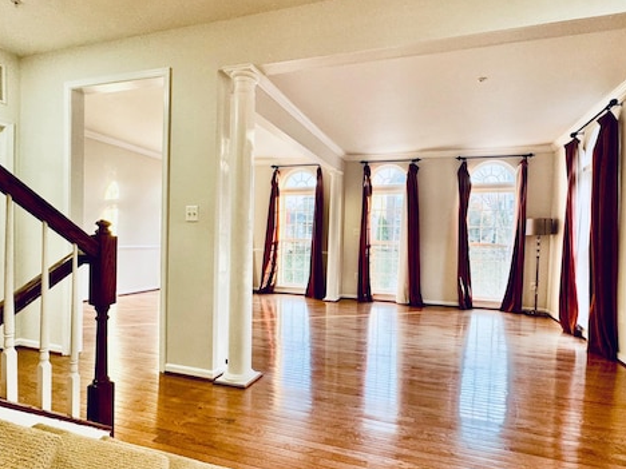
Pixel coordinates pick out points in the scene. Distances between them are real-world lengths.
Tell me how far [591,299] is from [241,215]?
12.1 ft

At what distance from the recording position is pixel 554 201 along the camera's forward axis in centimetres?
553

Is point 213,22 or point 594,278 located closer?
point 213,22

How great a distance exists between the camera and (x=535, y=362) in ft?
10.4

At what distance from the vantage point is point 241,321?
2.71 meters

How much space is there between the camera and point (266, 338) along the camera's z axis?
3949mm

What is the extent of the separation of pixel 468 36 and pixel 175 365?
311 centimetres

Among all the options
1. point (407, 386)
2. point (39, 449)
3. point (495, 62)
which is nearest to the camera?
point (39, 449)

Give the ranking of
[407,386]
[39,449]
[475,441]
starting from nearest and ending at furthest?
[39,449] → [475,441] → [407,386]

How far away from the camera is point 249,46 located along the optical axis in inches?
107

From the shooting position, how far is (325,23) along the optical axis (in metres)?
2.50

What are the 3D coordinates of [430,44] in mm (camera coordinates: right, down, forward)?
(751, -1197, 2295)

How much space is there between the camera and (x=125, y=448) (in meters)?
1.22

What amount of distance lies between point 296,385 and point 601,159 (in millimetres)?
3774

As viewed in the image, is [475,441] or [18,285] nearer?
[475,441]

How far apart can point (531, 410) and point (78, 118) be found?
4.40m

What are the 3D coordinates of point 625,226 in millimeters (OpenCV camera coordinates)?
(3019, -71, 3291)

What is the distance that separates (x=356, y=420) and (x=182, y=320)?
156cm

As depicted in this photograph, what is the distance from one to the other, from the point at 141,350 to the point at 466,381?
9.79ft

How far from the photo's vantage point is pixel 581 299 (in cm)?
427

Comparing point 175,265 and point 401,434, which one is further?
point 175,265

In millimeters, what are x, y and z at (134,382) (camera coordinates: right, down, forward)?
(-1320, 1115, 2703)

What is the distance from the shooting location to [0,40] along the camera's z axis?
3311mm
